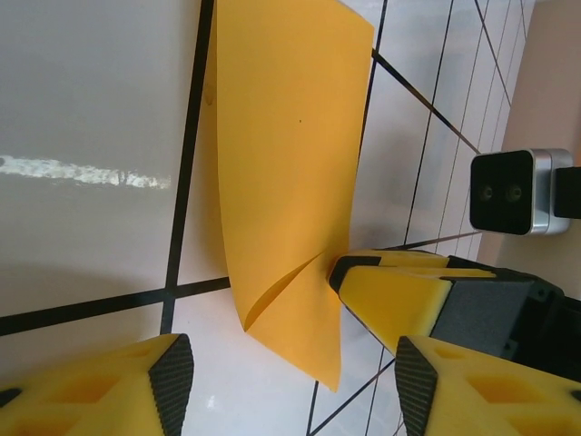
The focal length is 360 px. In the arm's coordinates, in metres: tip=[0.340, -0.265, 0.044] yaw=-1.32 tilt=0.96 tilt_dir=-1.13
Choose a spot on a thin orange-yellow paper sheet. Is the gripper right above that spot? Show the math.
Thin orange-yellow paper sheet: pixel (293, 58)
Spot straight below the gripper: (205, 310)
Gap right in the image ≈ 0.042 m
Gap up in the image ≈ 0.076 m
Image right, in the arm's axes = (cos(yaw), sin(yaw)) = (cos(-1.32), sin(-1.32)) = (0.248, -0.969)
Image up, in the arm's axes = (-sin(yaw), cos(yaw)) = (0.969, 0.248)
Move = gap right × image right + gap up × image up = 0.042 × (0.248, -0.969) + 0.076 × (0.969, 0.248) = (0.084, -0.022) m
Target = tip + move = (0.340, -0.265) + (0.084, -0.022) = (0.424, -0.287) m
Length of the move = √(0.084² + (-0.022)²) = 0.087 m
Lined up (within 0.02 m)? 0.087 ≥ 0.02, so no
